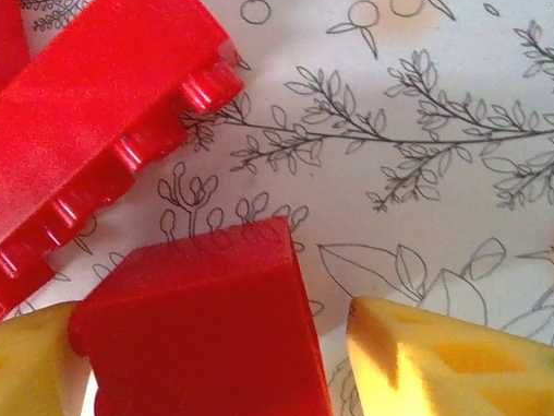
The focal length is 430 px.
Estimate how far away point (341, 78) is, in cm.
9.2
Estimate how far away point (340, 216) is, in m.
0.10
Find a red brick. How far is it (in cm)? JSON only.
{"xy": [202, 323], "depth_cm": 6.9}
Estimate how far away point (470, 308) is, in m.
0.09
